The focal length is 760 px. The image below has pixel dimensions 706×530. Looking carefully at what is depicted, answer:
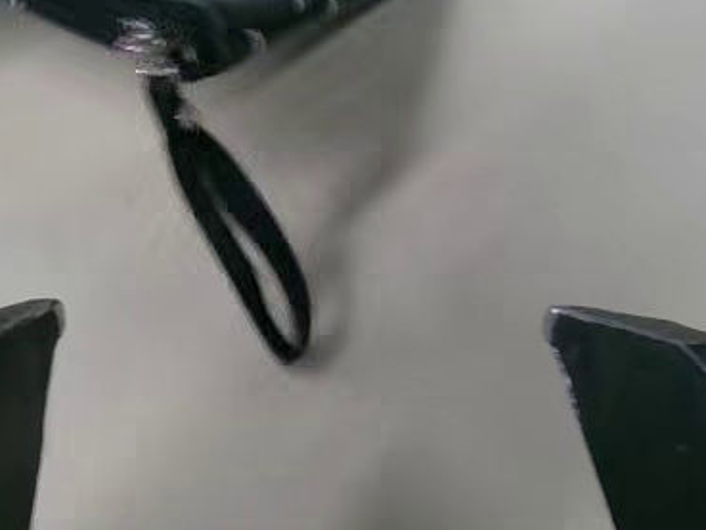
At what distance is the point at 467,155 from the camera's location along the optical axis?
0.203m

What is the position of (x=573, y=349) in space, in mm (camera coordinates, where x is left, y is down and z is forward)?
(-28, 11, 102)

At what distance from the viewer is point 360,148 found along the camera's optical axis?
21.1 centimetres

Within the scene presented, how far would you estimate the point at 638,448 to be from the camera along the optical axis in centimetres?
8.7

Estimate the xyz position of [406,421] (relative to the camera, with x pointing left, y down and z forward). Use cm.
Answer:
(-1.1, 3.2, 15.9)

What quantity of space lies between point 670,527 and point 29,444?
0.225 feet

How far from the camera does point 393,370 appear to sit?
168mm

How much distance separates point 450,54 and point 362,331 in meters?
0.096

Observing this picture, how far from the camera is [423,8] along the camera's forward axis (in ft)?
0.787

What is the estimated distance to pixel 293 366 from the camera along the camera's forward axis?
0.567ft

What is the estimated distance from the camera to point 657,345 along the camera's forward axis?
3.33 inches

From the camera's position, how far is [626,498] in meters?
0.089

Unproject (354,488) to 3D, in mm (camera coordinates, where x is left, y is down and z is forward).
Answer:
(0, 44, 153)

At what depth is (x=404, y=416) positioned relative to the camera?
160 mm
